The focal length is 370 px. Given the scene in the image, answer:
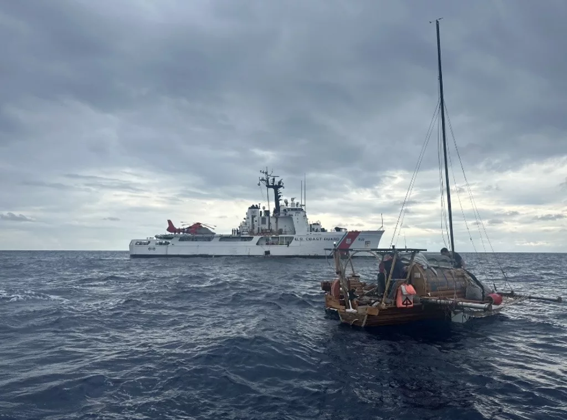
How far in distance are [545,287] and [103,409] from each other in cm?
3011

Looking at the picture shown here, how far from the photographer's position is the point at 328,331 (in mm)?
13945

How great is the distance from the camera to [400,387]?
8844 mm

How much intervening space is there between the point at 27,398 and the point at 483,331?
1490 centimetres

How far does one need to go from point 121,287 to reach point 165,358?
18445 millimetres

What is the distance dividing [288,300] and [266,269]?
22.6 m

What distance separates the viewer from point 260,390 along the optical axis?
28.0 ft

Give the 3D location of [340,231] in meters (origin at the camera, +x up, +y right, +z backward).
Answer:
(-3.74, 9.72, -63.03)

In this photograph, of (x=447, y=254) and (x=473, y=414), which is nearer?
(x=473, y=414)

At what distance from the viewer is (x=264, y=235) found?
63.8m

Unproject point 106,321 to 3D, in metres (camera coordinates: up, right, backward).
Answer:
(-4.59, -7.32, -15.23)

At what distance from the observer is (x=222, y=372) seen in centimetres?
955

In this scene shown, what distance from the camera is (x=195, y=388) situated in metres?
8.51

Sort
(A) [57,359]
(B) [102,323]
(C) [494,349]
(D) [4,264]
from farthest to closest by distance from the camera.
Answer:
1. (D) [4,264]
2. (B) [102,323]
3. (C) [494,349]
4. (A) [57,359]

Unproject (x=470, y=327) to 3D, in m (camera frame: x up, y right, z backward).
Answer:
(-4.79, 7.63, -14.99)

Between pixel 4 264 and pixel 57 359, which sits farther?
pixel 4 264

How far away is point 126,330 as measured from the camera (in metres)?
13.6

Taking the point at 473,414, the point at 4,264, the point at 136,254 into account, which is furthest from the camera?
the point at 136,254

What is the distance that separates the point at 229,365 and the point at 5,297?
18153 millimetres

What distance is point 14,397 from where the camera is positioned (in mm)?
7742

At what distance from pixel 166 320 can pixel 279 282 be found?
14.6 m

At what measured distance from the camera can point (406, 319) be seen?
14672 millimetres

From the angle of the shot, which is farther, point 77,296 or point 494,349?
point 77,296
